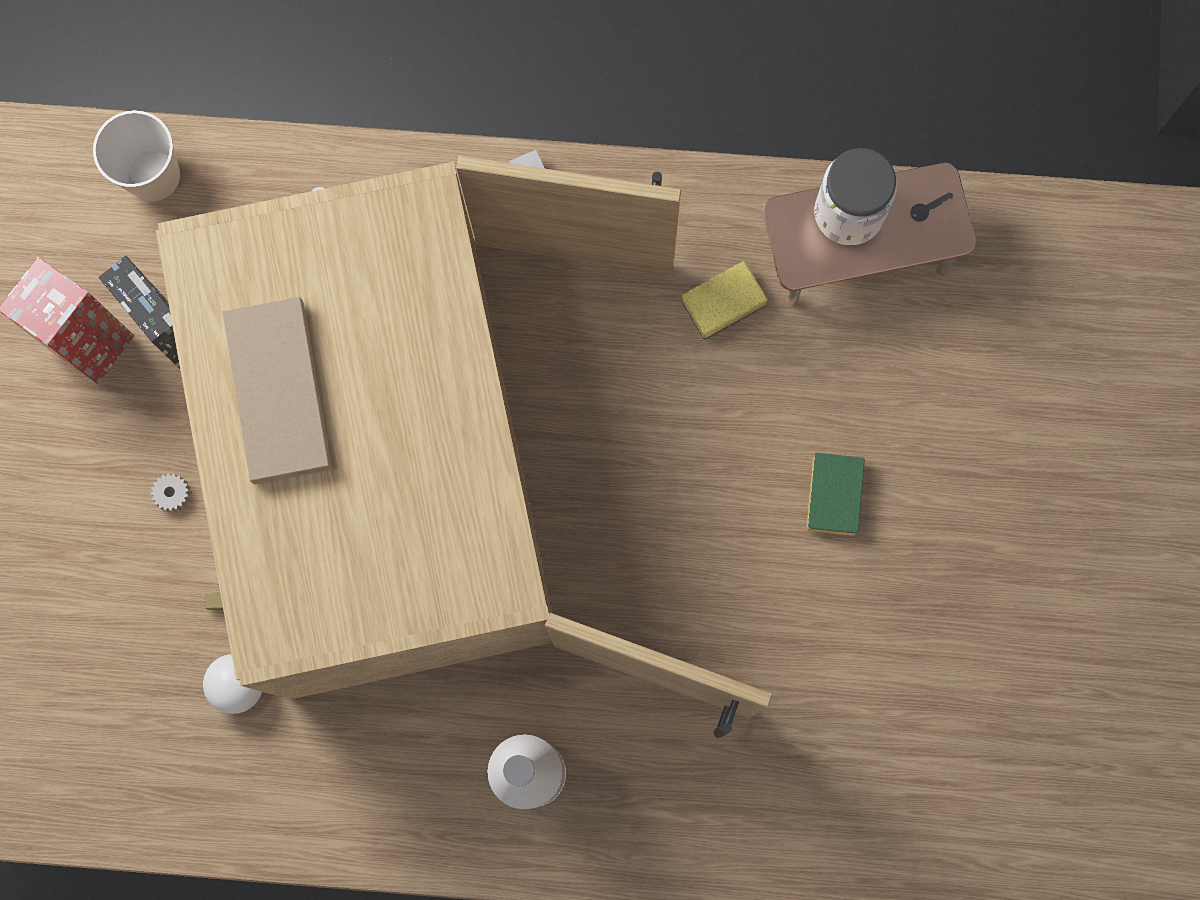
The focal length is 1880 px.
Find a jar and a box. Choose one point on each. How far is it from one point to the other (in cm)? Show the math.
Jar: pixel (855, 196), depth ≈ 201.5 cm
Box: pixel (276, 390), depth ≈ 189.1 cm
Difference in the image plane ≈ 63.6 cm
Depth difference = 201.5 − 189.1 = 12.4 cm
Straight-line distance = √(difference in the image plane² + depth difference²) = √(63.6² + 12.4²) = 64.8 cm
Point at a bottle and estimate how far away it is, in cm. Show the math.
Pixel: (526, 772)
Edge pixels: (488, 772), (565, 772)
Apparent size = 565 − 488 = 77 px
Real size ≈ 8.0 cm
Depth = focal length × real size ÷ apparent size = 1880 × 8.0 ÷ 77 = 195.3 cm
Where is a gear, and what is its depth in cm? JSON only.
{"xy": [166, 487], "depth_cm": 216.7}
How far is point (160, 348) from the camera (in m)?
2.066
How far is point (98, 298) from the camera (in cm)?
222.8
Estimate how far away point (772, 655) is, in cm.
214.4
